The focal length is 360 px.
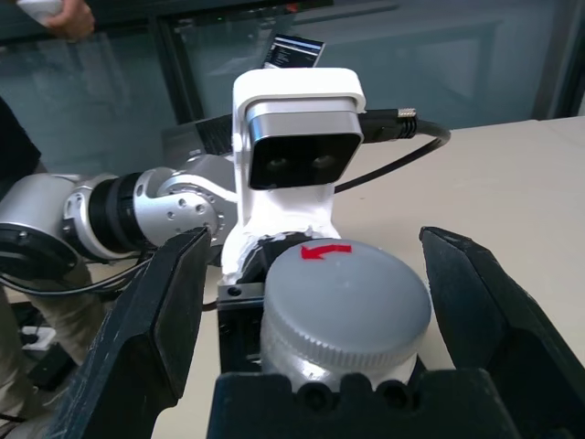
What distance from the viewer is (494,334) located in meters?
0.079

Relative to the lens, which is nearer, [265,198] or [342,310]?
[342,310]

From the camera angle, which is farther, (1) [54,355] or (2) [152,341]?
(1) [54,355]

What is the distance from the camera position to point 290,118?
4.78 inches

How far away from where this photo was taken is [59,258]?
0.246 m

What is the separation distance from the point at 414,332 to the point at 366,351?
0.049 feet

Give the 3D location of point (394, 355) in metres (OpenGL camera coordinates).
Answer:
(0.028, -0.034, -0.090)

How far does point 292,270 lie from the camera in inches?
4.43

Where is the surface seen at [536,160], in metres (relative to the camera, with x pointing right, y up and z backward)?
(0.389, 0.091, -0.550)

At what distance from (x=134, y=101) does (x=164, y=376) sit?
1.092 metres

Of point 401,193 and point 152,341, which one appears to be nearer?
point 152,341

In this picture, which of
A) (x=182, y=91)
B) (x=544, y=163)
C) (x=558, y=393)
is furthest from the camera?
(x=182, y=91)

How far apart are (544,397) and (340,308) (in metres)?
0.048

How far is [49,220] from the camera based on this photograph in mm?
240

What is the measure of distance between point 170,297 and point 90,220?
17.4 centimetres

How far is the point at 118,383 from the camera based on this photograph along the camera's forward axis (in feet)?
0.229

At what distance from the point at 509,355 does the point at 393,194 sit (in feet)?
1.516

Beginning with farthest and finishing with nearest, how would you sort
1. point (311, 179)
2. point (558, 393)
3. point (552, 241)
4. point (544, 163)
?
point (544, 163)
point (552, 241)
point (311, 179)
point (558, 393)

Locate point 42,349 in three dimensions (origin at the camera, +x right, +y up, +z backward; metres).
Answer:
(-0.712, -0.383, -1.042)

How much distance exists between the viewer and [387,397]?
0.199ft

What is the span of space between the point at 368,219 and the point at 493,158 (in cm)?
26.8

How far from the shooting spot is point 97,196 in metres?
0.233

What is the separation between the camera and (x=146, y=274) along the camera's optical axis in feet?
0.306
